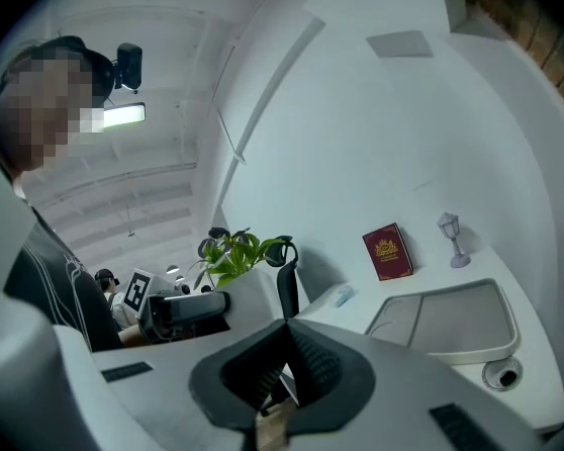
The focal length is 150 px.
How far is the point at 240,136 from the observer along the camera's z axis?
4.124 ft

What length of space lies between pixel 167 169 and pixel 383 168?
127.14 inches

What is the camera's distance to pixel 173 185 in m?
3.171

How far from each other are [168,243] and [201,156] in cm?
336.2

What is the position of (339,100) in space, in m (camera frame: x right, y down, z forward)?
(0.263, -0.608, 0.602)

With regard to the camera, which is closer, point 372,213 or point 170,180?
point 372,213

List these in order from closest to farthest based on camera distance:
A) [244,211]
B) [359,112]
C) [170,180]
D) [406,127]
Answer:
[406,127], [359,112], [244,211], [170,180]

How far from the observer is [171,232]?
403.2 centimetres

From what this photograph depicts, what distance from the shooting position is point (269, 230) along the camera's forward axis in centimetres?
130.4

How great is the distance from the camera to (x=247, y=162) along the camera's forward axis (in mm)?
1357

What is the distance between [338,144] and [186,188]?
3.901 metres

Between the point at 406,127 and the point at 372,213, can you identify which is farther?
the point at 372,213

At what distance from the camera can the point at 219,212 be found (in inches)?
92.99

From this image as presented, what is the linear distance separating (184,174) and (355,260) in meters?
3.626

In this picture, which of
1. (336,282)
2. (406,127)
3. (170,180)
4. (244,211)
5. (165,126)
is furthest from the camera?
(170,180)

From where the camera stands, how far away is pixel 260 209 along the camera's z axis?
1.345 m

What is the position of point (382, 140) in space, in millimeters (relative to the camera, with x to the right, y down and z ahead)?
(402, -358, 512)

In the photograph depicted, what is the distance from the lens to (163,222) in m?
3.654

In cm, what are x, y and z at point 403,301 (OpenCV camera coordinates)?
(33.8, 20.8, 31.9)

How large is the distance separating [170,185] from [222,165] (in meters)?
2.389

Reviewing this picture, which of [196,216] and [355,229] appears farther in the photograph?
[196,216]

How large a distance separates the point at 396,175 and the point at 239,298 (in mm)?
673

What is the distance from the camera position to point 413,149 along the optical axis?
0.427m
